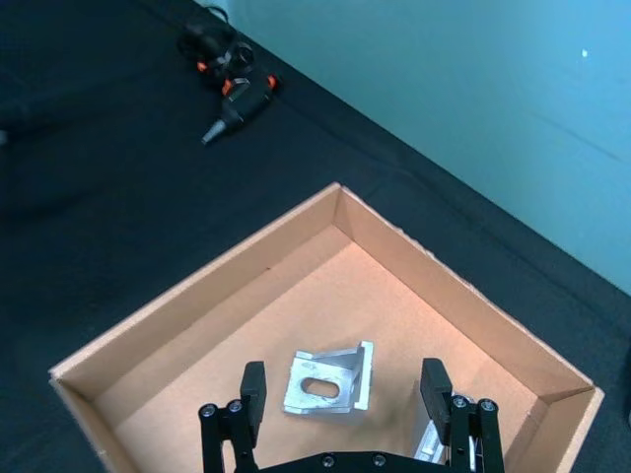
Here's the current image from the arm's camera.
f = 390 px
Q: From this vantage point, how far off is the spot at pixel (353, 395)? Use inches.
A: 8.2 in
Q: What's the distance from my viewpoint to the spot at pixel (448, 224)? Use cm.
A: 32.2 cm
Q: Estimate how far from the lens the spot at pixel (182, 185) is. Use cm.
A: 31.2 cm
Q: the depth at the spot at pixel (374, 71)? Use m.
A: 0.706 m
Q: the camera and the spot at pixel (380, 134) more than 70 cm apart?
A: No
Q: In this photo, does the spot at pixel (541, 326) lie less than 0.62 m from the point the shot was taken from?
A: Yes
